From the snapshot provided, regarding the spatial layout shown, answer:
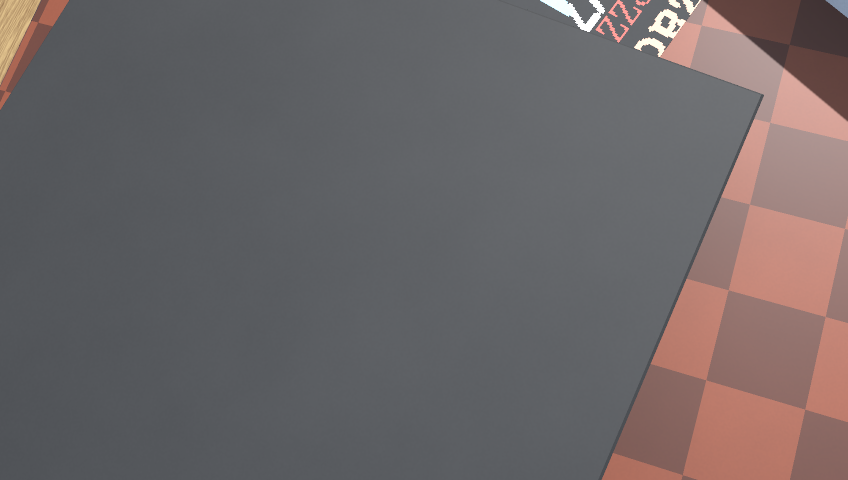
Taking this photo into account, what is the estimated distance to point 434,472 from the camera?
0.235 metres

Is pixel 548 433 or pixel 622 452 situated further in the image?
pixel 622 452

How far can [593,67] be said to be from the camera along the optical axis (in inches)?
10.31

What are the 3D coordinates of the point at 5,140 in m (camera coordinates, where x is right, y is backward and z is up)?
(-0.125, -0.278, 0.030)

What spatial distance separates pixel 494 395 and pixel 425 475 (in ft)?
0.088

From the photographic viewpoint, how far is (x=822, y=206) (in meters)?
0.289

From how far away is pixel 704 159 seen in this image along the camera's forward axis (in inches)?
9.85

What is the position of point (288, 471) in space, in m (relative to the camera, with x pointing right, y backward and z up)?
(-0.035, -0.239, -0.060)

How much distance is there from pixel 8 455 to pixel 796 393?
22.3 centimetres

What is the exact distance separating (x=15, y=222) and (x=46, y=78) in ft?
0.151

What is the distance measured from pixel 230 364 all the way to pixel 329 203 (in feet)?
0.169

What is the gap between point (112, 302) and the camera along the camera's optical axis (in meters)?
0.259

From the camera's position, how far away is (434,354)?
9.59 inches

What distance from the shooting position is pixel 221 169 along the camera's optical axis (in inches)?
10.49

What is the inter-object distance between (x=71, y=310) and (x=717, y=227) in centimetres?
19.5

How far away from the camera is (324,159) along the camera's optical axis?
0.264 metres

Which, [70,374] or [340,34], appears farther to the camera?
[340,34]

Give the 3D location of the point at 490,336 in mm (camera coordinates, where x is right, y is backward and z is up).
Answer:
(17, -243, -25)

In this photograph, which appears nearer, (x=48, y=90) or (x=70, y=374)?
(x=70, y=374)

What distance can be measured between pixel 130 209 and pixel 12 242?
0.036m

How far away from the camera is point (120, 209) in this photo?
267mm
